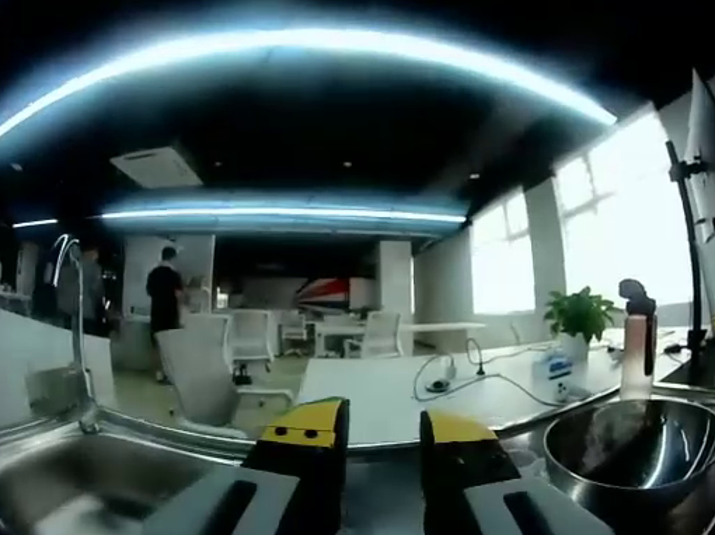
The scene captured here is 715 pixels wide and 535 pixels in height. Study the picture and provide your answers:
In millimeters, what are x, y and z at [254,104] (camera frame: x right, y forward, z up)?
(-989, 2366, 1522)

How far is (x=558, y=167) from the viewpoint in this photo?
3.021 metres

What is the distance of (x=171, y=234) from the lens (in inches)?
163.02

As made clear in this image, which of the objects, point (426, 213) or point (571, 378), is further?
point (426, 213)

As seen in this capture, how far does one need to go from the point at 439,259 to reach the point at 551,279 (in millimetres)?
3174

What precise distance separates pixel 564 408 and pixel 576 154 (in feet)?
11.748

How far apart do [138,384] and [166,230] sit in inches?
100.06

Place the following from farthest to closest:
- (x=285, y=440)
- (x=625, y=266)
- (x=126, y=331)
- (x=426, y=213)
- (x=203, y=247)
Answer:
(x=426, y=213) > (x=203, y=247) > (x=126, y=331) > (x=625, y=266) > (x=285, y=440)

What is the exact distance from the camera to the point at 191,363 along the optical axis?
1031 millimetres

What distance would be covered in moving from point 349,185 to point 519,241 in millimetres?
2598

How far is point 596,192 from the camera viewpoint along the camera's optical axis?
245.7cm

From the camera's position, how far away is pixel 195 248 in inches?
157.09

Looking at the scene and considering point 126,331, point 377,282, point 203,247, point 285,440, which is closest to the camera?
point 285,440

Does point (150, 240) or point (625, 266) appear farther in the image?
point (150, 240)

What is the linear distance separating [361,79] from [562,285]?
318.0cm

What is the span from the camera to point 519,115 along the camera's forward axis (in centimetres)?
247.0

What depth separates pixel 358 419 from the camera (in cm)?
63.4

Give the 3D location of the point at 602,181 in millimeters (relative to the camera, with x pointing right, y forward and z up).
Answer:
(2691, 2358, 976)

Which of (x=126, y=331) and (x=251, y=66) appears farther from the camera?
(x=126, y=331)

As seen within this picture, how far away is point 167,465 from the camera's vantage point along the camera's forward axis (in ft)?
0.922

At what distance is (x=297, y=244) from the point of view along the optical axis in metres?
5.670

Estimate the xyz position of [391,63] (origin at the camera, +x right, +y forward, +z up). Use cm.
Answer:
(24.8, 198.4, 165.3)

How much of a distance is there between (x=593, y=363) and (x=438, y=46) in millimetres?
2011
